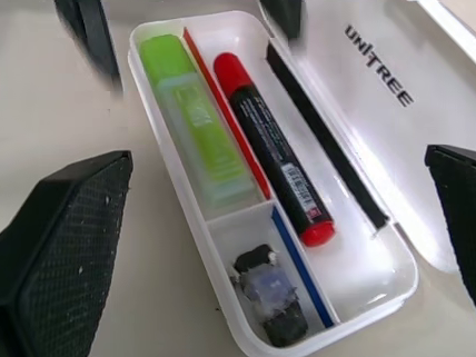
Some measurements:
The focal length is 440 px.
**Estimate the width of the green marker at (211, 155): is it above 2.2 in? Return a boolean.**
false

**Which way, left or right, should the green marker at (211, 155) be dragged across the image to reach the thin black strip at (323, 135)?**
right

